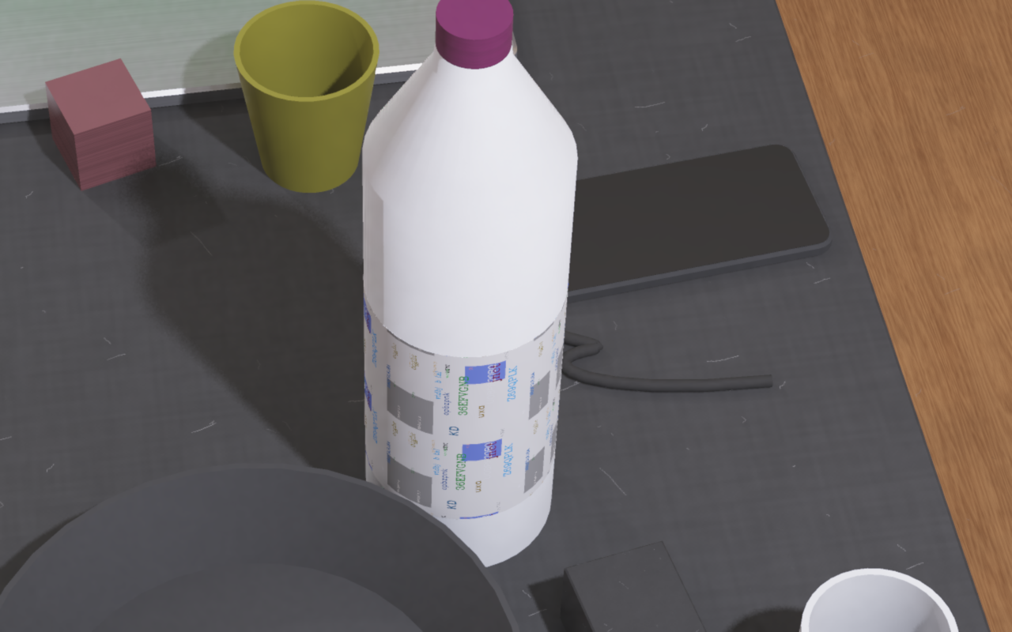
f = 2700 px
Nearer to camera: the bottle at (467, 284), or the cup at (307, 67)?
the bottle
Find the real distance, not the image one, between the cup at (307, 67) and the bottle at (467, 284).
0.34 metres
The cube at (100, 124) from point (371, 302), distance?
0.29 metres
What's the distance from my viewpoint to the cube at (100, 124)?
1.37 metres
Estimate depth: point (355, 415).
1.31 metres
What's the z-distance of point (371, 302) from the camera?
1.14 metres
